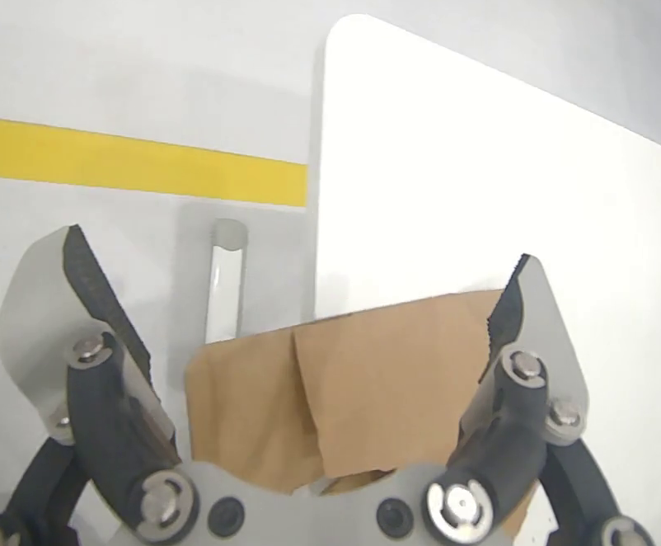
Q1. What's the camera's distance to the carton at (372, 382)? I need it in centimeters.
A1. about 21.2 centimeters

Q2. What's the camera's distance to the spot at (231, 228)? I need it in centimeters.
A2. about 77.8 centimeters

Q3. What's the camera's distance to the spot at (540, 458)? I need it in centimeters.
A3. about 7.4 centimeters

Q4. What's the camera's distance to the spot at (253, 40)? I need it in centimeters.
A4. about 82.6 centimeters

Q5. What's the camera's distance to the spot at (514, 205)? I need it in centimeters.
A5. about 27.9 centimeters

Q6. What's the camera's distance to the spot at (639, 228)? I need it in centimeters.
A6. about 39.1 centimeters

